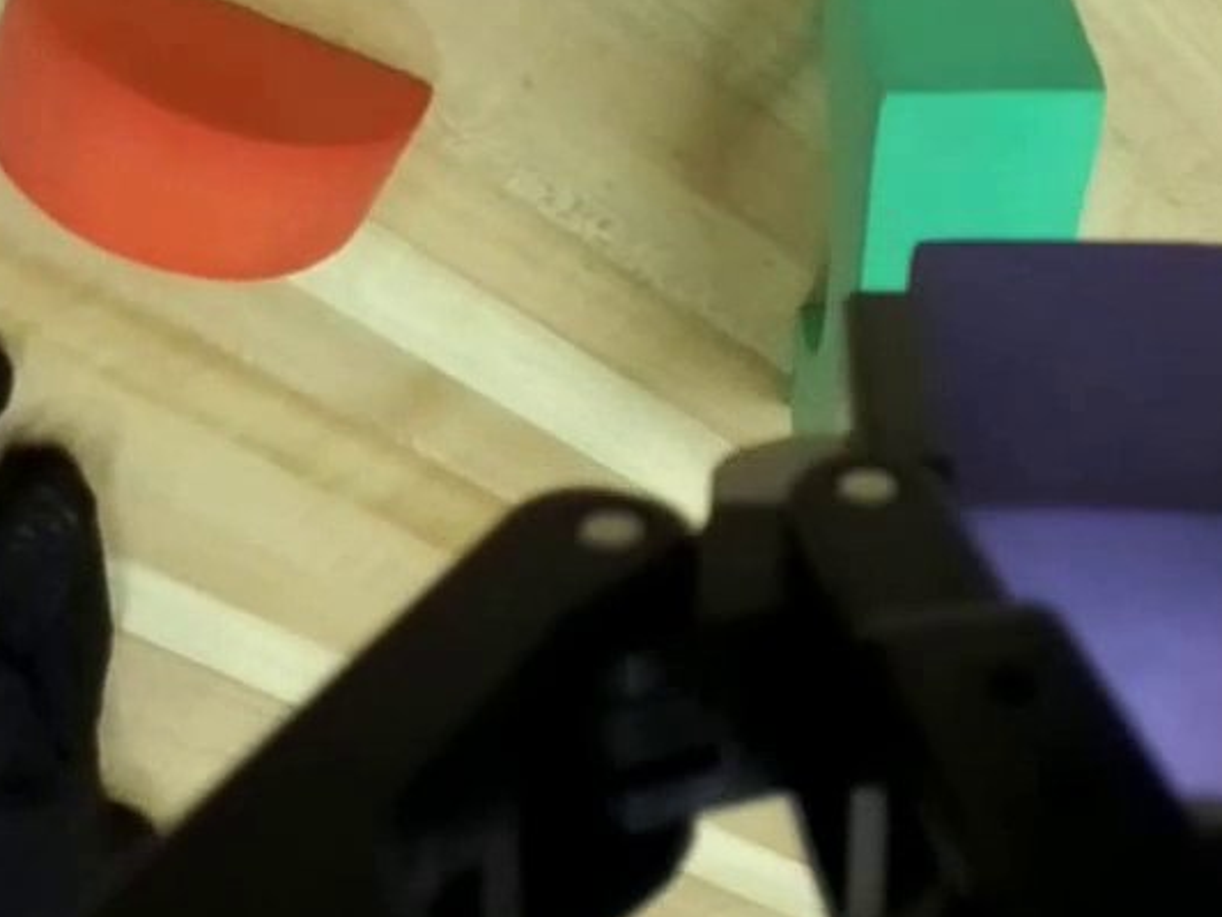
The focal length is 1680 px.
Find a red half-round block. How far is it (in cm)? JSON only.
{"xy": [196, 132], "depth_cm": 30.2}
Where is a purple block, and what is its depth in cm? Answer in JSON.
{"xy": [1135, 437], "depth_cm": 14.9}
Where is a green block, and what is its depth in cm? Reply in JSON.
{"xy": [961, 63], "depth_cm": 27.0}
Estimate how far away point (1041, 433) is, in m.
0.150
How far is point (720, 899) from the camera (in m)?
0.550
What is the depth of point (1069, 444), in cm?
14.8
